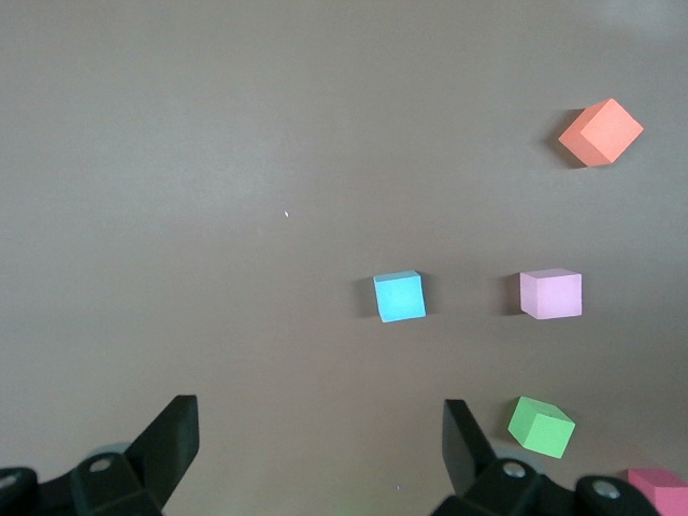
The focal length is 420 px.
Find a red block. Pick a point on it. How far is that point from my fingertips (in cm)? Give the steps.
Where the fingertips would meet: pixel (321, 420), depth ≈ 16.4 cm
Red block: pixel (598, 137), depth ≈ 55.1 cm
Ahead = object depth - fingertip depth = 55.1 - 16.4 = 38.7 cm
Right of the fingertips ≈ 34.5 cm
Down from the fingertips ≈ -23.0 cm
Straight-line distance = √(ahead² + right² + down²) = √(38.7² + 34.5² + (-23.0)²) = 56.7 cm
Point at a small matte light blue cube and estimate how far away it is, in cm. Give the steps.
Pixel: (398, 289)
Opposite edges: (396, 273), (403, 319)
Size in the image = √((403 - 396)² + (319 - 273)²) = 47 px
Real size ≈ 6.5 cm
Depth = focal length × real size / size in the image = 420 × 6.5 / 47 = 58.1 cm
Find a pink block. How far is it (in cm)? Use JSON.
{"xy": [553, 290], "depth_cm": 57.6}
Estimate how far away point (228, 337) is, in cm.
65.2
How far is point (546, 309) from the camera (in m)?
0.579
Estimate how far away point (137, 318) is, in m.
0.649
